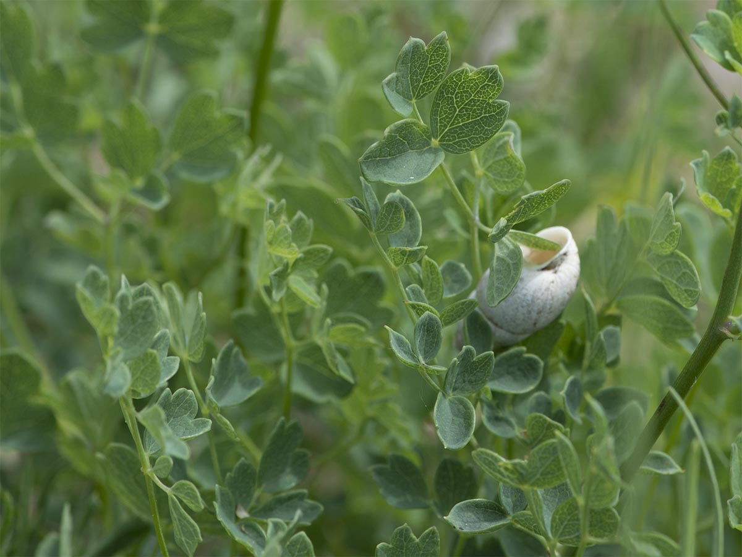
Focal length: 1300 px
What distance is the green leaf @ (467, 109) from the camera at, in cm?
Close to 25.4 cm.
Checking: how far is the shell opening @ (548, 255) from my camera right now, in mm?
Around 283 mm.
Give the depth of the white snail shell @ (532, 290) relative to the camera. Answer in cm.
Roughly 27.1 cm.
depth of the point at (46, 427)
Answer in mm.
320 mm, roughly.
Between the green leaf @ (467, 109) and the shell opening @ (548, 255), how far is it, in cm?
They're about 4.5 cm apart.
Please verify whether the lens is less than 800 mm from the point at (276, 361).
yep
